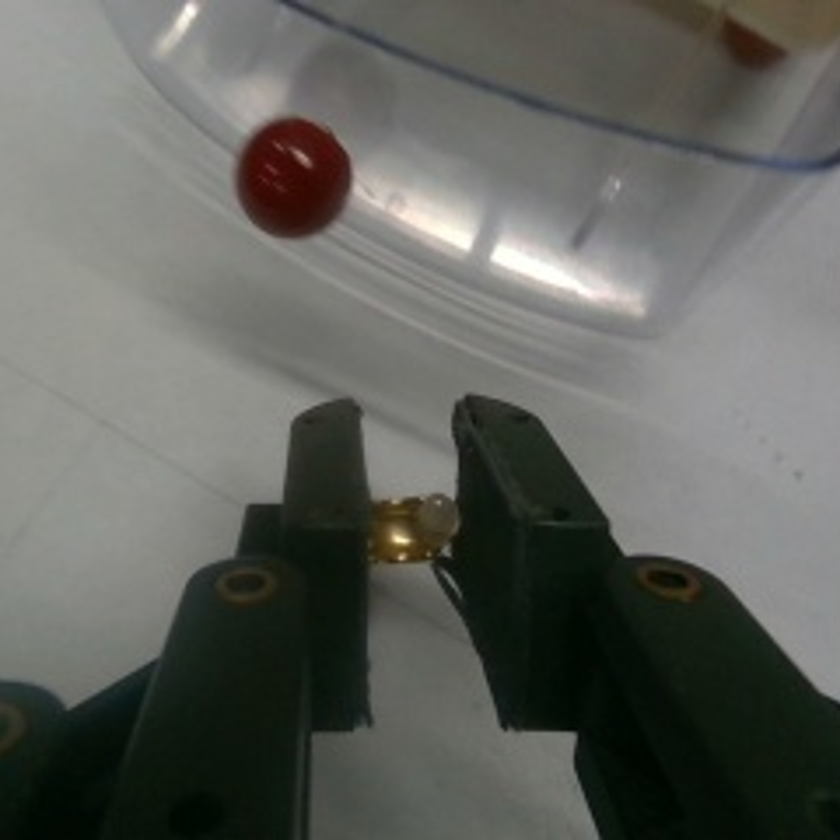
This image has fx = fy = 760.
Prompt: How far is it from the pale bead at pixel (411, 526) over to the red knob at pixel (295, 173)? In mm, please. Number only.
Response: 53

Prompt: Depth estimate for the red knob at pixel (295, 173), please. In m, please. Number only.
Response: 0.107

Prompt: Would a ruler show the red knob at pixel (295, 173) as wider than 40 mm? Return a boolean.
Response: false

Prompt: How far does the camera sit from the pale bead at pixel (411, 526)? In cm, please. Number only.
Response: 8.7

